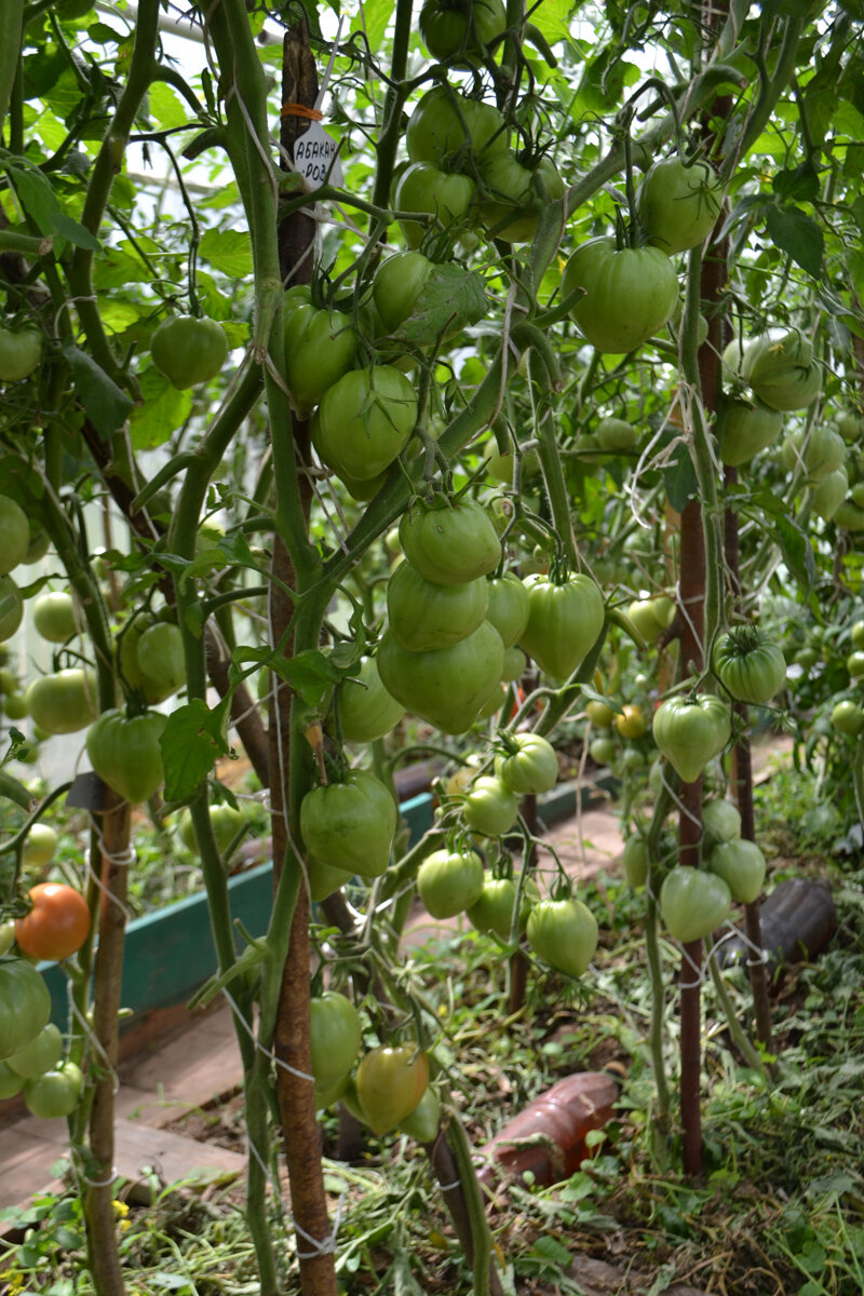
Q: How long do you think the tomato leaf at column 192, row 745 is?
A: about 78 mm
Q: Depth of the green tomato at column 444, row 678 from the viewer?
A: about 1061 mm
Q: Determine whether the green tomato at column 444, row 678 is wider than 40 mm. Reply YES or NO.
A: YES
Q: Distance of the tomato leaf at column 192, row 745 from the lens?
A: about 1058 mm
